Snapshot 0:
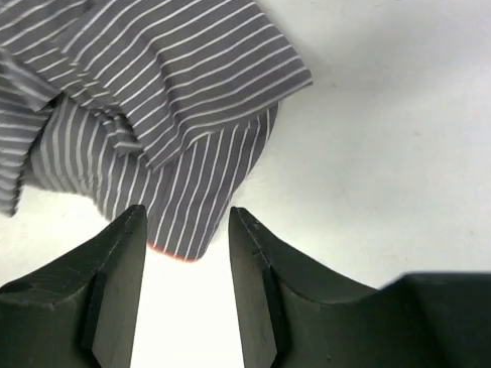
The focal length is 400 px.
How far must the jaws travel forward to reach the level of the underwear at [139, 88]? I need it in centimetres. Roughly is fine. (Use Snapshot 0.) 7
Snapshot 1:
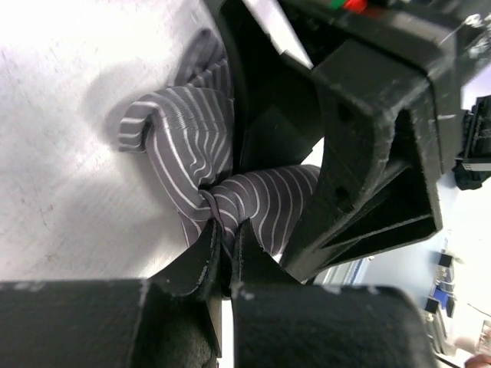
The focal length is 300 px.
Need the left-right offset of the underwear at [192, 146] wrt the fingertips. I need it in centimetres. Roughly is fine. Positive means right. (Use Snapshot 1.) -2
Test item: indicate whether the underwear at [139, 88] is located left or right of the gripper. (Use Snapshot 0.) left
